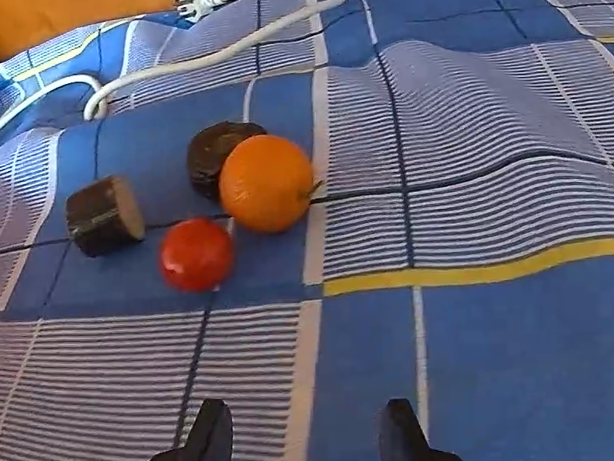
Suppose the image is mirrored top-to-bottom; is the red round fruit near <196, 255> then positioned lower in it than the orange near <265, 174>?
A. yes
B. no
B. no

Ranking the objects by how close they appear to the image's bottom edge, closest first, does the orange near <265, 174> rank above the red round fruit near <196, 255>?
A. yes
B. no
B. no

